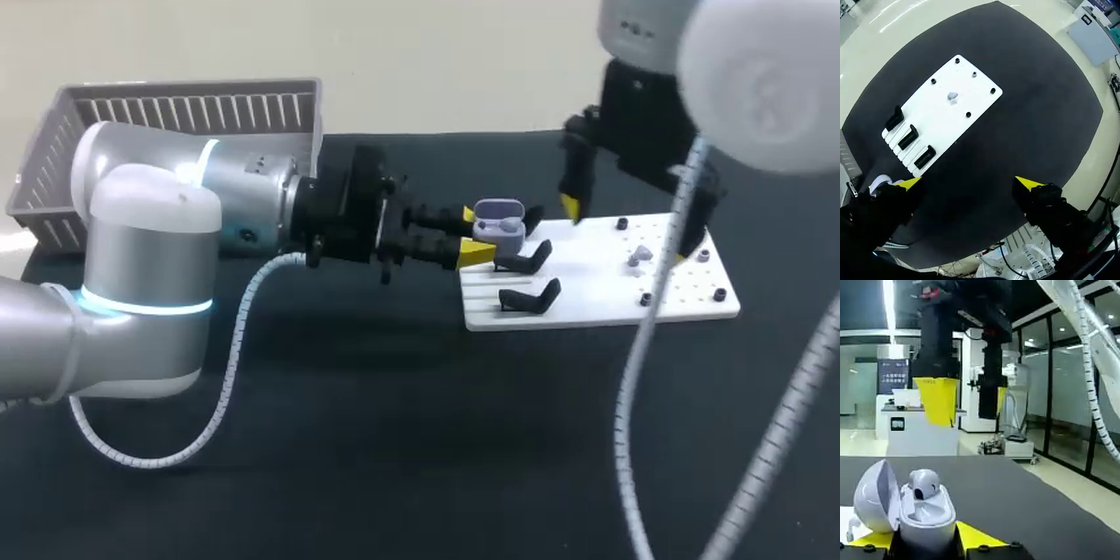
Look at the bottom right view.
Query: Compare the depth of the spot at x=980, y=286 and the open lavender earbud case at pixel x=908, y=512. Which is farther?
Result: The spot at x=980, y=286.
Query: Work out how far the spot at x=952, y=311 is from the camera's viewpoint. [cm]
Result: Around 15.8 cm.
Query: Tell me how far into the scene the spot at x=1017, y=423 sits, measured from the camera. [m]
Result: Around 3.314 m.
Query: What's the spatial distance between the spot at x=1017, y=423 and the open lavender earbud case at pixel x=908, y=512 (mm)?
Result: Around 3260 mm.
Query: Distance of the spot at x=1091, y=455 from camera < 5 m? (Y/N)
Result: Y.
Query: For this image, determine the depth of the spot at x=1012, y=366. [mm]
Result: Around 3246 mm.
